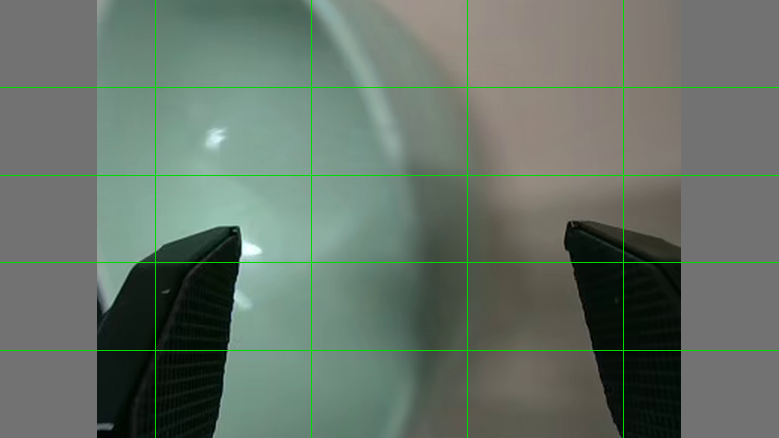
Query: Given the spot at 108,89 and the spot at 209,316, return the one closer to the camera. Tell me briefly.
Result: That would be the spot at 209,316.
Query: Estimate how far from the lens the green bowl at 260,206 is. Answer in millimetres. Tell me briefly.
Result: It's about 195 millimeters away.
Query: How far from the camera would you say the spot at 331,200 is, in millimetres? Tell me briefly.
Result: It's roughly 174 millimeters from the lens.
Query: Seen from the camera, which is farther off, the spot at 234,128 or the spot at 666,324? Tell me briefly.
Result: the spot at 234,128
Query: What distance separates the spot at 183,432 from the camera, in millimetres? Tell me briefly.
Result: The depth is 72 millimeters.
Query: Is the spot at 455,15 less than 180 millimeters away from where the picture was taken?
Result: yep
